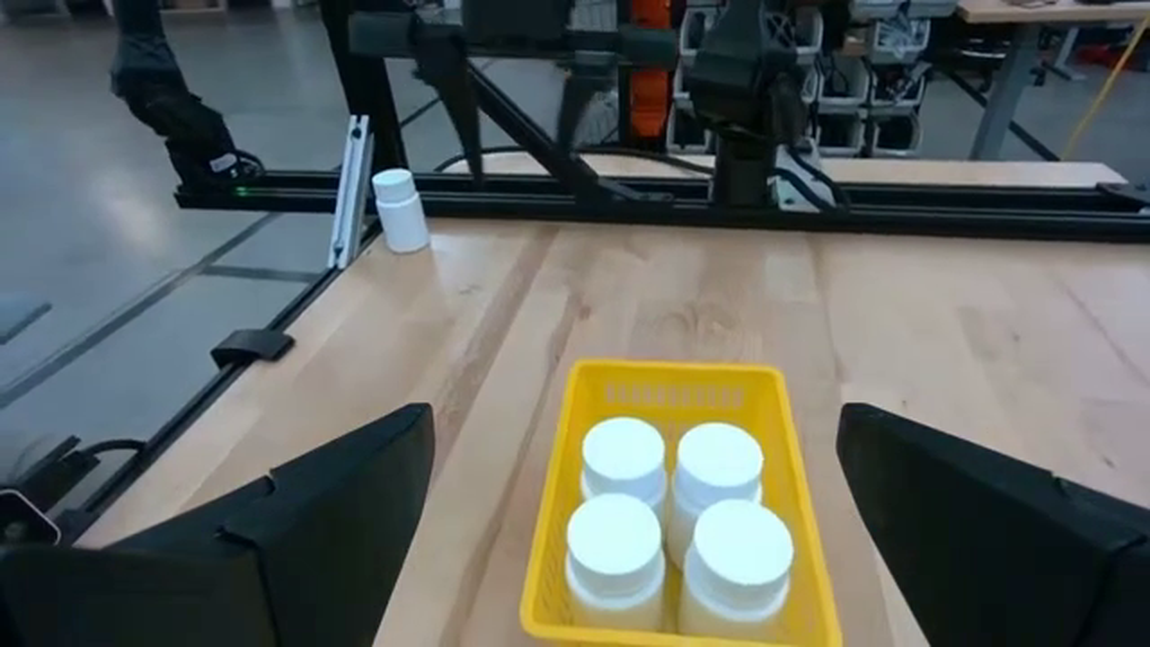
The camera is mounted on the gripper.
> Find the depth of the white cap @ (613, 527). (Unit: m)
About 0.221 m
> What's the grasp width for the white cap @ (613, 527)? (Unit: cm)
About 3.4 cm
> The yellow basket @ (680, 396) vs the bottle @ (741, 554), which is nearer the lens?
The bottle
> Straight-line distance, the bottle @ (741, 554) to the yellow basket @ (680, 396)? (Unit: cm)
About 11.8 cm
